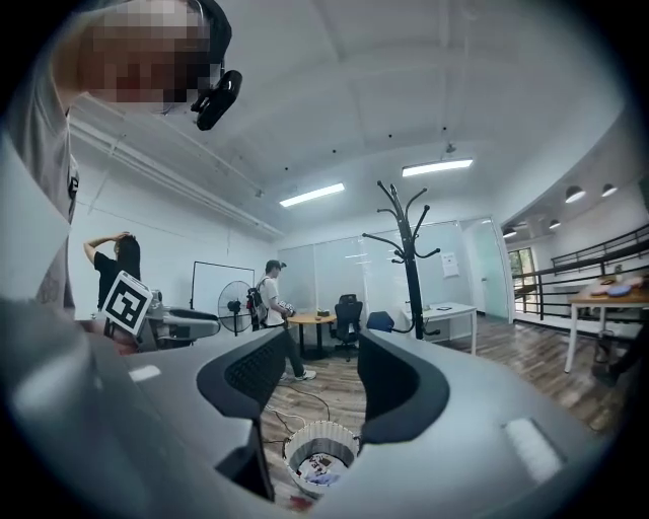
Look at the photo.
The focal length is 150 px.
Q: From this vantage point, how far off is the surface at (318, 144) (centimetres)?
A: 241.3
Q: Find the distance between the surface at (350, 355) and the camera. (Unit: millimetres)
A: 2465
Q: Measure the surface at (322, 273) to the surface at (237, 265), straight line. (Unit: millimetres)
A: 1871
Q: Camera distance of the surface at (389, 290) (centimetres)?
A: 284.9
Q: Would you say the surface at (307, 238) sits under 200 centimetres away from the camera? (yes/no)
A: no
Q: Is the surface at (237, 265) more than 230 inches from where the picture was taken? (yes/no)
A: no
